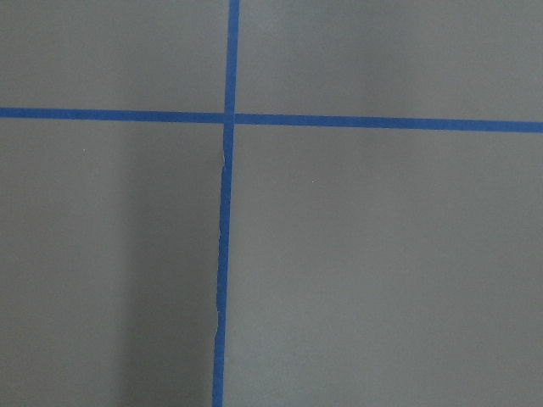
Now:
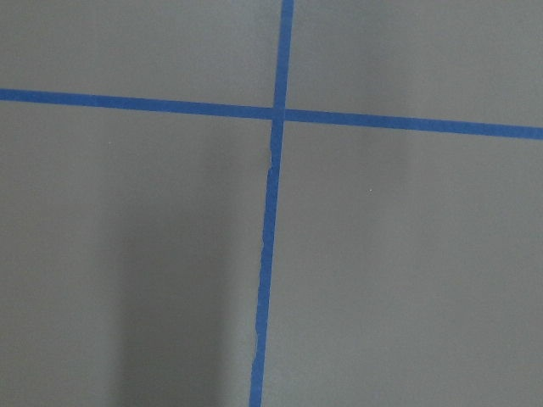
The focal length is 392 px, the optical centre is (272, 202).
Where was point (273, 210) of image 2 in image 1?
[228, 203]
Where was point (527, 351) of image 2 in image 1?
[456, 318]
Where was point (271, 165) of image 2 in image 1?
[224, 164]
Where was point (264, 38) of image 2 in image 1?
[213, 52]
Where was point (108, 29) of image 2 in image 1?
[77, 50]
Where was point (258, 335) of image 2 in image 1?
[219, 312]
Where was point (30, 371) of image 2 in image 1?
[24, 350]
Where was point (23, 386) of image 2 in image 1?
[19, 363]
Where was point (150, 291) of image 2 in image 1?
[124, 277]
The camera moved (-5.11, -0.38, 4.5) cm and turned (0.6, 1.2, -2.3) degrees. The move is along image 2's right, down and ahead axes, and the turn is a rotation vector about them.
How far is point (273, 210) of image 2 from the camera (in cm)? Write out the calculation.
Match in image 1: (228, 203)
Lens distortion: small
Corrected for the turn = (228, 203) rotated by (-0.6, -1.2, 2.3) degrees = (220, 205)
Parallax in x = 220 - 273 = -53 px
Pixels from centre = 220 - 272 = -52 px
Depth = (focal length * move right - pixels from centre * move ahead) / parallax = (392 * (-5.11) - (-52) * 4.5) / (-53) = (-2003.12 - (-234)) / (-53) = -1769.12 / (-53) = 33.4 cm
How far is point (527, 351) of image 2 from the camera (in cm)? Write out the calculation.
Match in image 1: (456, 318)
Lens distortion: small
Corrected for the turn = (456, 318) rotated by (-0.6, -1.2, 2.3) degrees = (442, 328)
Parallax in x = 442 - 527 = -85 px
Pixels from centre = 442 - 272 = 170 px
Depth = (focal length * move right - pixels from centre * move ahead) / parallax = (392 * (-5.11) - 170 * 4.5) / (-85) = (-2003.12 - 765) / (-85) = -2768.12 / (-85) = 32.6 cm
